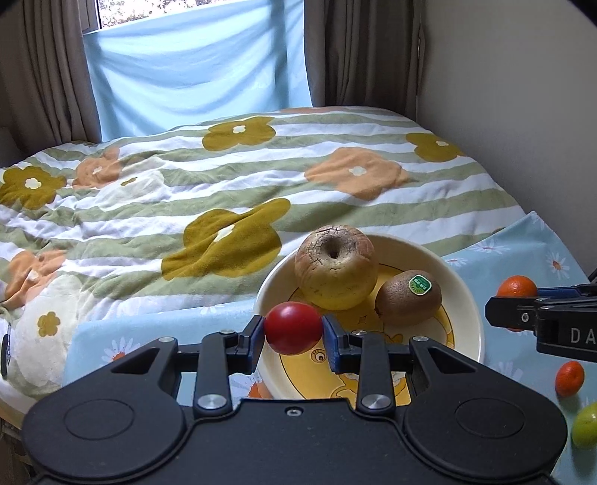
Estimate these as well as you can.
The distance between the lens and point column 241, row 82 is 1.172 metres.
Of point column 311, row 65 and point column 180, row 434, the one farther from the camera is point column 311, row 65.
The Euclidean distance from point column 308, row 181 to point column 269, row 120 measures 0.406 metres.
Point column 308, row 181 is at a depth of 0.718 metres.
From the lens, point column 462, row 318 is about 0.217 metres away.
